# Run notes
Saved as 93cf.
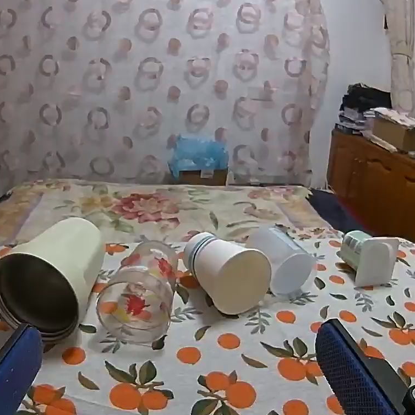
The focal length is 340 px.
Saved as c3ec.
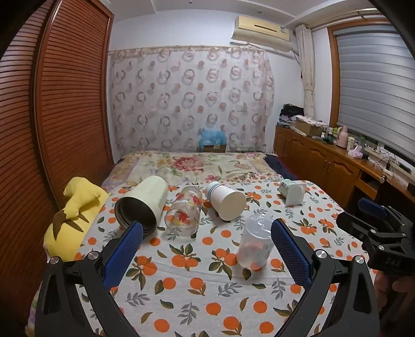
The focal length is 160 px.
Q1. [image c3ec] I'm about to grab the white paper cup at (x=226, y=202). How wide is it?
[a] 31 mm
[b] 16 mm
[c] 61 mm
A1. [c]

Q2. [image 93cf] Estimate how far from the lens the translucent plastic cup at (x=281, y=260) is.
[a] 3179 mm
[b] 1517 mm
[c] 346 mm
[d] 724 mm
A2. [c]

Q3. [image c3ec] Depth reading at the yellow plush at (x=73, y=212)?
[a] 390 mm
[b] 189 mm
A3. [a]

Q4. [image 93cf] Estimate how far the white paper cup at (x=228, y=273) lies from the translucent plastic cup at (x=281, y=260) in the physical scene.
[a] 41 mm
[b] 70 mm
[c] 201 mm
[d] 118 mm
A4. [b]

